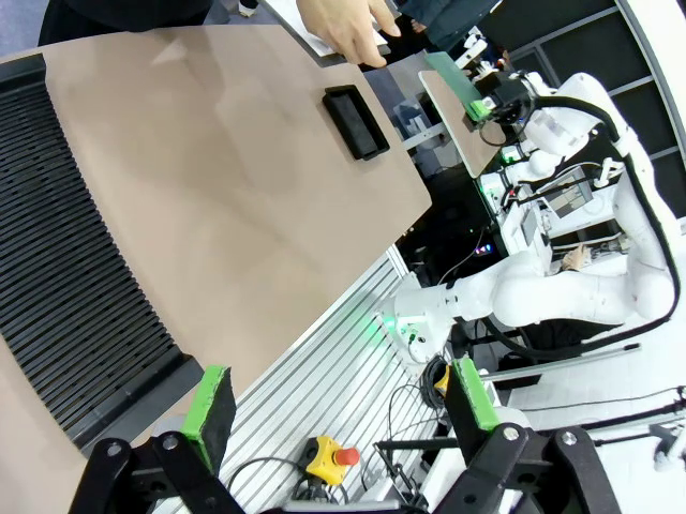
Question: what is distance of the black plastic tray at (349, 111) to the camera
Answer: roughly 89.2 cm

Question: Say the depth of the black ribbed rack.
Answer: roughly 35.1 cm

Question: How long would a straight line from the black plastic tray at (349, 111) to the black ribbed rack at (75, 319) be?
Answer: roughly 75.5 cm

